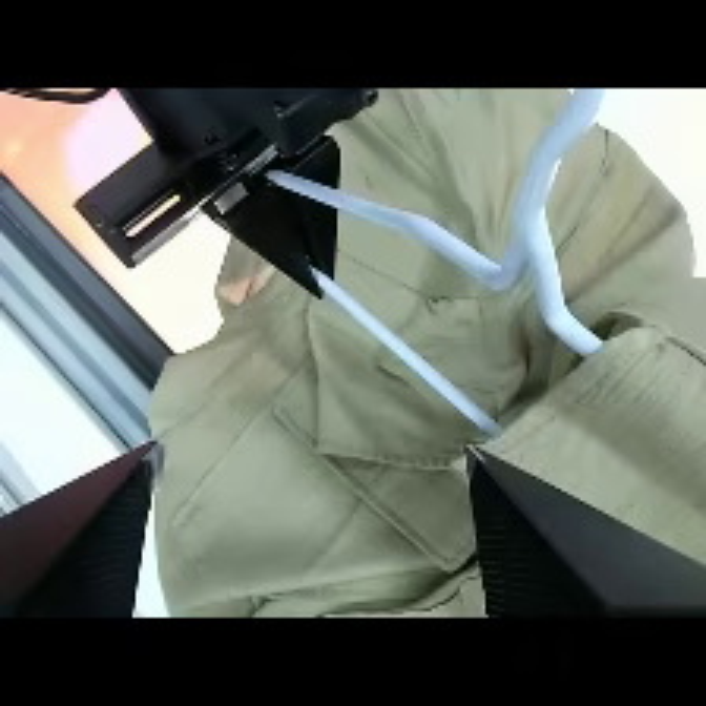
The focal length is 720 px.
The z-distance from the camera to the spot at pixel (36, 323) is 52.3 centimeters.
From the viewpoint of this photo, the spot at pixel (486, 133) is 42.4 centimeters away.
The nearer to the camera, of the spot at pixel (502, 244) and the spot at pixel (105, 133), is the spot at pixel (502, 244).
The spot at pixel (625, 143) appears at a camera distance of 40.4 centimeters.
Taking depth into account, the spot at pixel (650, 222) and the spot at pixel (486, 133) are 10.5 centimeters apart.
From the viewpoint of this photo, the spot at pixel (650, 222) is 40.5 centimeters away.
